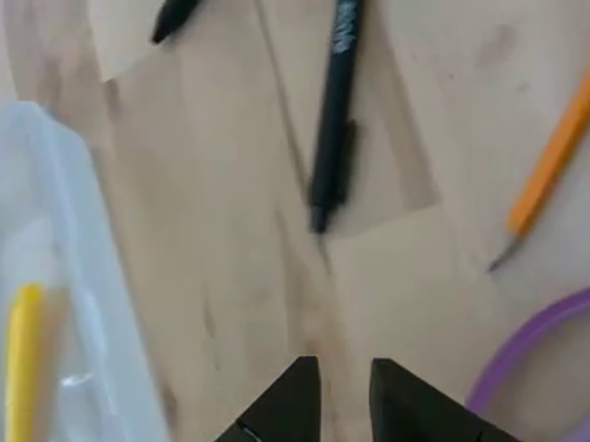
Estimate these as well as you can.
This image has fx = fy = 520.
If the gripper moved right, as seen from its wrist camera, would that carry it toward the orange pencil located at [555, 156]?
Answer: Yes
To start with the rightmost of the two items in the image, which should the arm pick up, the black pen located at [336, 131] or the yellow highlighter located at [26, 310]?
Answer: The black pen
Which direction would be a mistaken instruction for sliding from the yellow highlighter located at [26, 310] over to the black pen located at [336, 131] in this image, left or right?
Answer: Left
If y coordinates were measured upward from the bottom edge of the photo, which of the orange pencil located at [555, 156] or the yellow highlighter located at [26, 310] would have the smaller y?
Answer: The yellow highlighter
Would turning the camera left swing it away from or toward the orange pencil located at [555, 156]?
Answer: Away from
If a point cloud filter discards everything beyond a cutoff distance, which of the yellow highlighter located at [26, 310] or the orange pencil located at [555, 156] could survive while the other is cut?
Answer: The orange pencil
